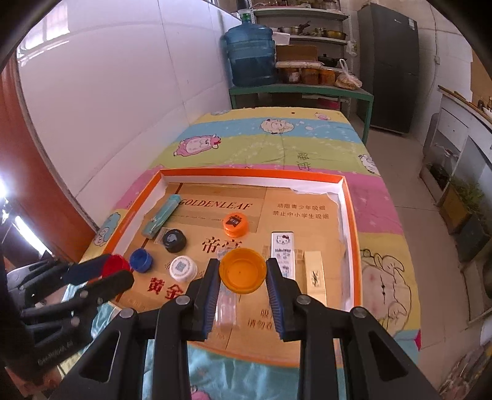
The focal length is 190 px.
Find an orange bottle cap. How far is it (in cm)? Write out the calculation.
Pixel: (243, 274)
Edges: (242, 247), (242, 294)
Size in the image = 294 − 247 = 47 px
Real size ≈ 3.0 cm
Depth = focal length × real size / size in the image = 190 × 3.0 / 47 = 12.1 cm
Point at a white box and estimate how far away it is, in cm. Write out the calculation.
Pixel: (283, 255)
Edges: (270, 255), (294, 255)
Size in the image = 294 − 270 = 24 px
Real size ≈ 2.5 cm
Depth = focal length × real size / size in the image = 190 × 2.5 / 24 = 19.8 cm
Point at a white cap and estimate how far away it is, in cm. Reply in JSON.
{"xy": [183, 268], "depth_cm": 19.2}
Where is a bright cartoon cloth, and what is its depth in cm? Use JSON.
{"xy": [277, 138], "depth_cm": 39.3}
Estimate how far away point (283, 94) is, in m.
1.47
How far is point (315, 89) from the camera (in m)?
0.78
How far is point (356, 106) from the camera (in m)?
1.73
